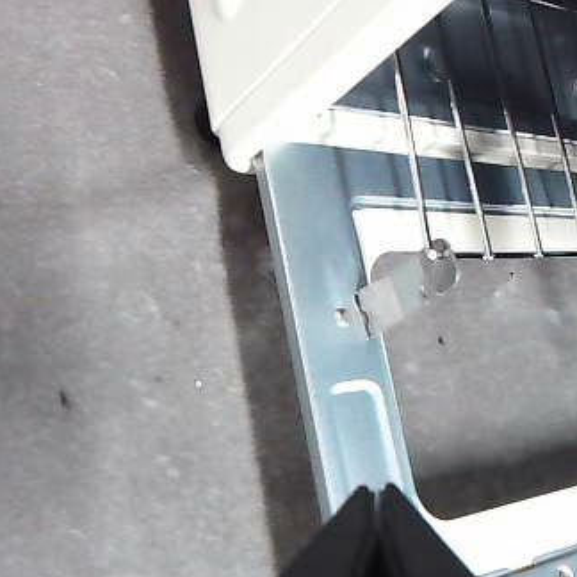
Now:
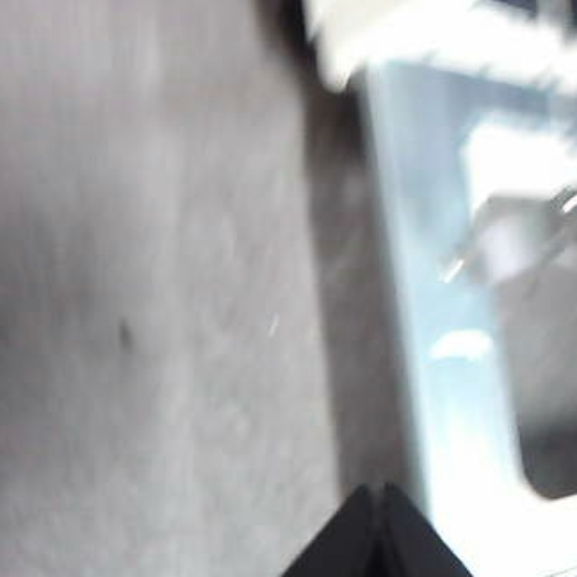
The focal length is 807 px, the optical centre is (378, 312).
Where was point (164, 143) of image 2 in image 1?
[95, 236]
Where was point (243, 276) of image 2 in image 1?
[169, 343]
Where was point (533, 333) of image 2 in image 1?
[444, 378]
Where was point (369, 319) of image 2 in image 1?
[287, 373]
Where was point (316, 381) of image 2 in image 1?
[240, 430]
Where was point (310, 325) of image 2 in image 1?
[233, 381]
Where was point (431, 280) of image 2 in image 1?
[326, 331]
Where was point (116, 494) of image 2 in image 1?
[62, 535]
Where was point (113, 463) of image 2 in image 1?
[58, 509]
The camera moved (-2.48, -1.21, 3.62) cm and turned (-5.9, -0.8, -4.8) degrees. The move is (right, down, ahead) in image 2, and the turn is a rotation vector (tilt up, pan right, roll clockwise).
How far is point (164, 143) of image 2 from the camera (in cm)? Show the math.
Match in image 1: (95, 236)
Lens distortion: small
Without the rotation = (95, 236) rotated by (5.9, 0.8, 4.8) degrees = (114, 128)
Shift in x = 114 - 164 = -50 px
Pixels from centre = 114 - 378 = -264 px
Depth = (focal length * move right - pixels from centre * move ahead) / shift = (807 * (-2.48) - (-264) * 3.62) / (-50) = (-2001.36 - (-955.68)) / (-50) = -1045.68 / (-50) = 20.9 cm
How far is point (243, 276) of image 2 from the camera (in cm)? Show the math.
Match in image 1: (169, 343)
Lens distortion: small
Without the rotation = (169, 343) rotated by (5.9, 0.8, 4.8) degrees = (182, 243)
Shift in x = 182 - 243 = -61 px
Pixels from centre = 182 - 378 = -196 px
Depth = (focal length * move right - pixels from centre * move ahead) / shift = (807 * (-2.48) - (-196) * 3.62) / (-61) = (-2001.36 - (-709.52)) / (-61) = -1291.84 / (-61) = 21.2 cm
